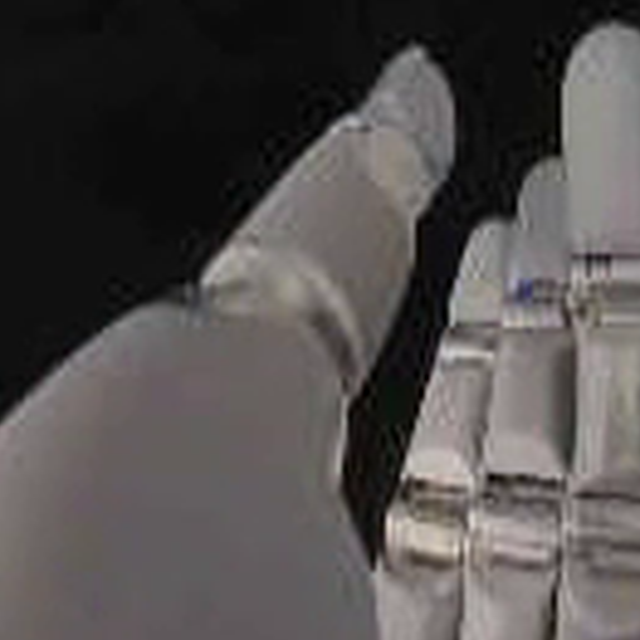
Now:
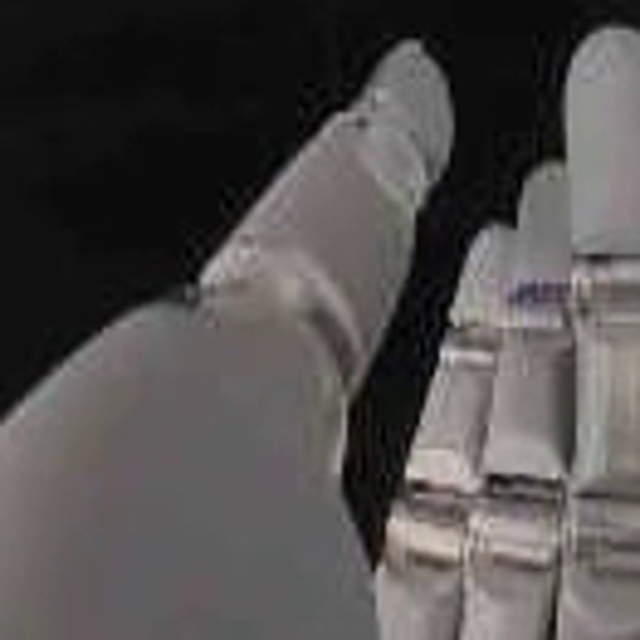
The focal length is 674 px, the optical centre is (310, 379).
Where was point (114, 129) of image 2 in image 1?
[129, 80]
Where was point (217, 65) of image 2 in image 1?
[232, 20]
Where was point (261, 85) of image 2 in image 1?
[276, 42]
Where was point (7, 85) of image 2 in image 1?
[21, 32]
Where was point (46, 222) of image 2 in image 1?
[59, 169]
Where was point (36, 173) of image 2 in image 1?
[50, 121]
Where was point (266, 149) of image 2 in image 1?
[279, 105]
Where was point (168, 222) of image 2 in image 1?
[181, 174]
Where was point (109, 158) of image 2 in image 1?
[124, 108]
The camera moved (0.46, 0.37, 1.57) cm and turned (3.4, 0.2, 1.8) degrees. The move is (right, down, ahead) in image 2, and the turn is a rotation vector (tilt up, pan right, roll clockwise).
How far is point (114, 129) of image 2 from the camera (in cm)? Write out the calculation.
Match in image 1: (129, 80)
Lens distortion: too large to triangulate
Estimated depth: about 83.3 cm
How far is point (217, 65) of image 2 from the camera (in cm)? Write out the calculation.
Match in image 1: (232, 20)
Lens distortion: too large to triangulate
Estimated depth: about 79.8 cm
